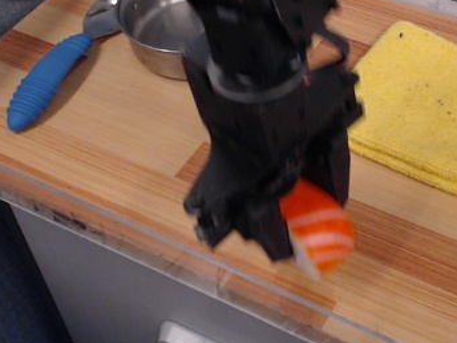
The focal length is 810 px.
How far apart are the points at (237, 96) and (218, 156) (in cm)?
4.8
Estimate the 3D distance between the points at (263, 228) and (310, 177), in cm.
5.8
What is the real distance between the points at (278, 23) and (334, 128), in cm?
8.6
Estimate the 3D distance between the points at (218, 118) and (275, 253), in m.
0.07
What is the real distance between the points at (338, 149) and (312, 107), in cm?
2.5
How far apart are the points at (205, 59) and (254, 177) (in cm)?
5.4
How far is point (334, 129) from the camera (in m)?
0.37
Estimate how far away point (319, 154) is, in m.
0.38
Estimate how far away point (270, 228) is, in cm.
35.9
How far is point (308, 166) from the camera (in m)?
0.40
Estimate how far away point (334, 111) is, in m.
0.38
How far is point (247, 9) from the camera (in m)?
0.29
